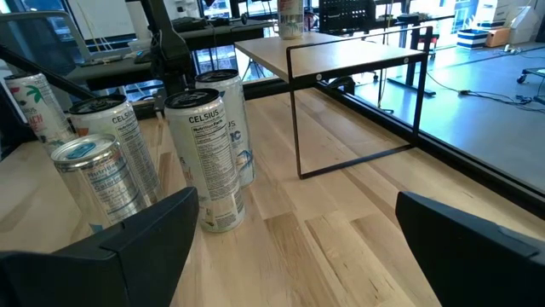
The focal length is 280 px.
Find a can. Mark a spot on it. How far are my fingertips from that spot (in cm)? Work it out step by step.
Where the fingertips would meet: pixel (304, 200), depth ~ 10.9 cm
Can: pixel (196, 115), depth ~ 24.8 cm
Forward = object depth - fingertip depth = 24.8 - 10.9 = 13.9 cm
Right of the fingertips ~ -8.4 cm
Down from the fingertips ~ -5.3 cm
Straight-line distance = sqrt(forward**2 + right**2 + down**2) = sqrt(13.9**2 + (-8.4)**2 + (-5.3)**2) = 17.1 cm
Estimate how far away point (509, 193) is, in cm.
32.1
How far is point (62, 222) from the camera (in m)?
0.368
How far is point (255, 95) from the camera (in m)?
0.760
